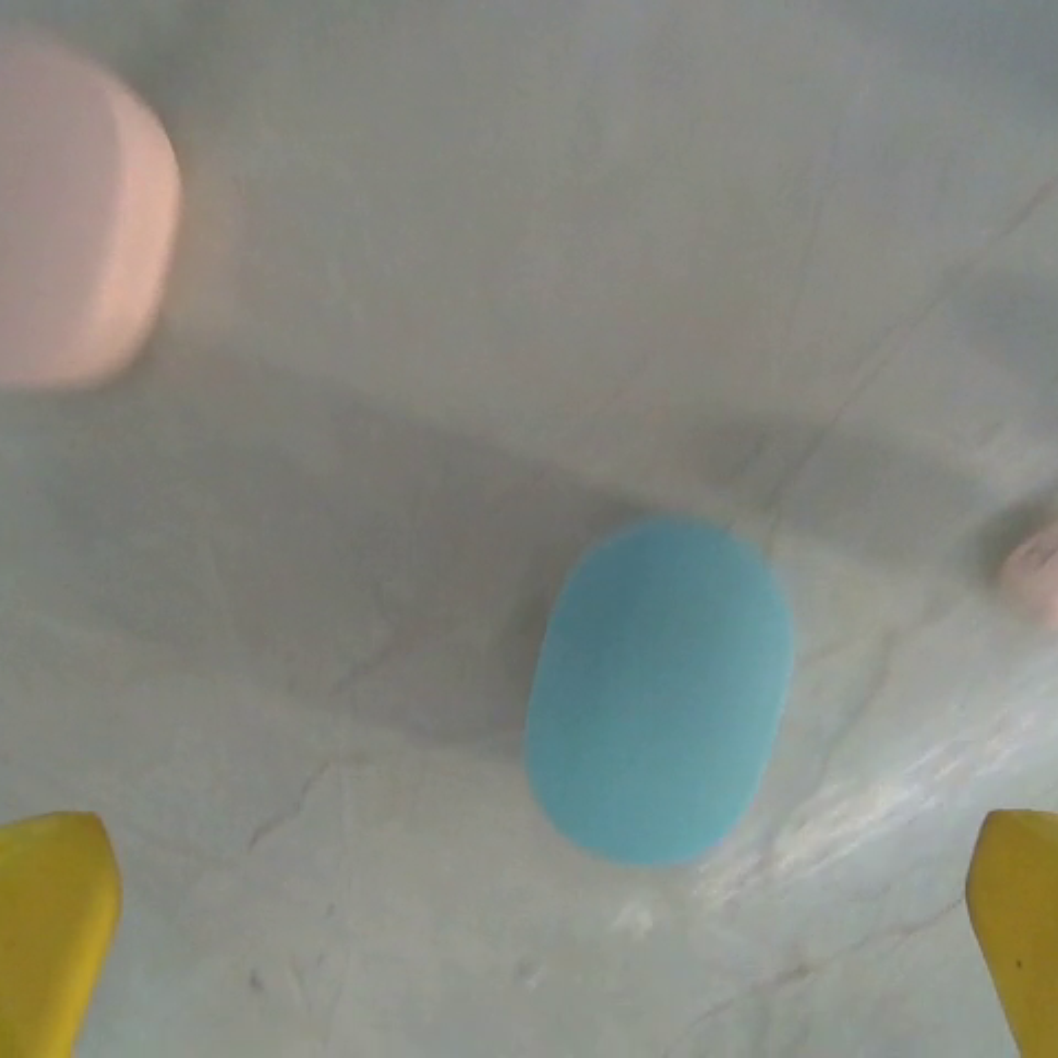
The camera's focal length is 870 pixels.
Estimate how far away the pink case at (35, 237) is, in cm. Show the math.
Physical span ≈ 5.8 cm
Opposite edges: (19, 387), (57, 43)
Apparent span = √((57 − 19)² + (387 − 43)²) = 346 px
Depth = focal length × physical span / apparent span = 870 × 5.8 / 346 = 14.6 cm
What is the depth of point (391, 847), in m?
0.179
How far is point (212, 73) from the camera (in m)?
0.163
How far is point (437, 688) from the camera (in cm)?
17.3
